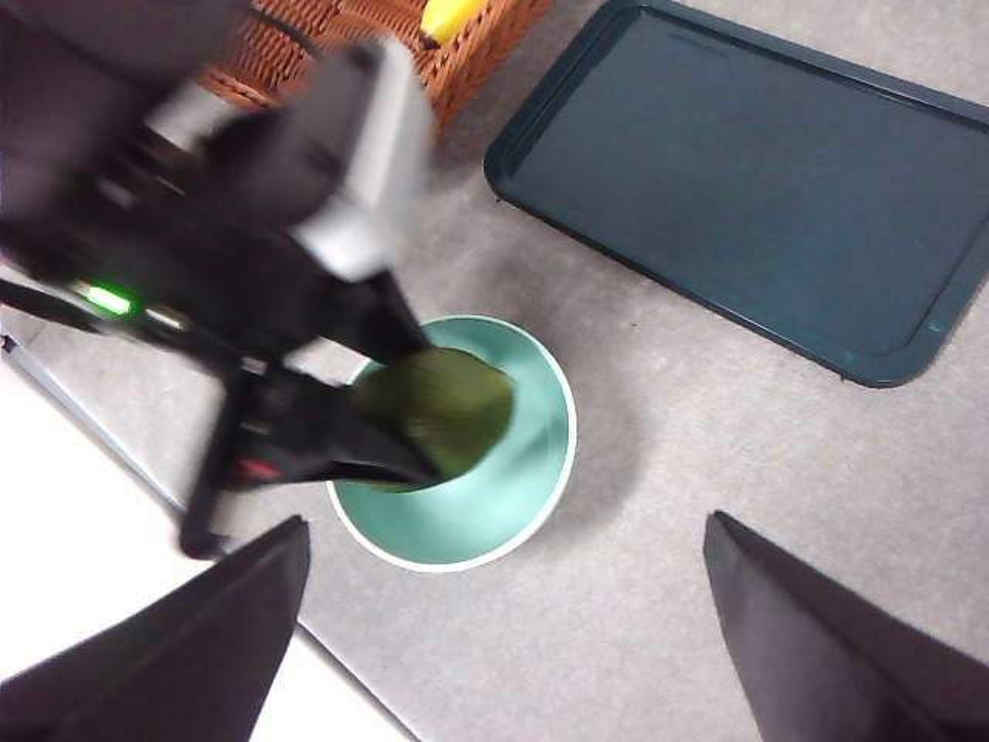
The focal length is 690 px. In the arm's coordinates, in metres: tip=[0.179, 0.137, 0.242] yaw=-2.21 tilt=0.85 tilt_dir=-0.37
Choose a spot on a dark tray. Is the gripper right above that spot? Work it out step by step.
Dark tray: at (742, 172)
Where the gripper would land: (646, 637)
Gap right in the image ≈ 0.072 m
Gap up in the image ≈ 0.238 m
Image right, in the arm's axes = (cos(yaw), sin(yaw)) = (cos(-2.21), sin(-2.21)) = (-0.597, -0.803)
Image up, in the arm's axes = (-sin(yaw), cos(yaw)) = (0.803, -0.597)
Move = gap right × image right + gap up × image up = 0.072 × (-0.597, -0.803) + 0.238 × (0.803, -0.597) = (0.148, -0.200) m
Target = tip + move = (0.179, 0.137) + (0.148, -0.200) = (0.327, -0.063) m
Distance to move = √(0.148² + (-0.200)²) = 0.249 m
Lined up (within 0.02 m)? 0.249 ≥ 0.02, so no
